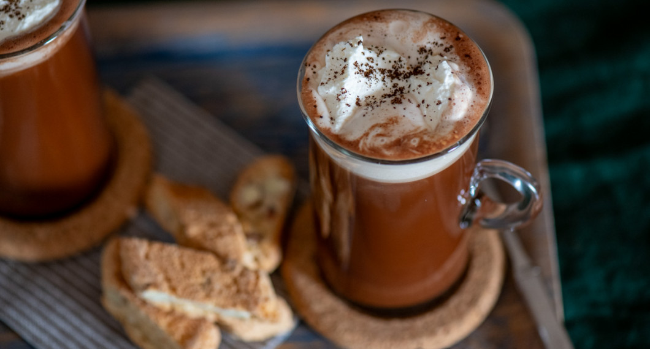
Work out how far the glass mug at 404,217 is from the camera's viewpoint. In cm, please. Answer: 46.6 centimetres or so.
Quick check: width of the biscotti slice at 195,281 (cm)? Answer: 3.1 centimetres, roughly.
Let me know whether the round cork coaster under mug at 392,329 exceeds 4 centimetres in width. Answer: yes
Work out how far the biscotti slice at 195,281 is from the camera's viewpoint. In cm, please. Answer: 50.9 centimetres or so.
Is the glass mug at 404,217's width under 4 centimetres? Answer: no
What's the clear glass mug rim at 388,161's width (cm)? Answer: 7.6 centimetres
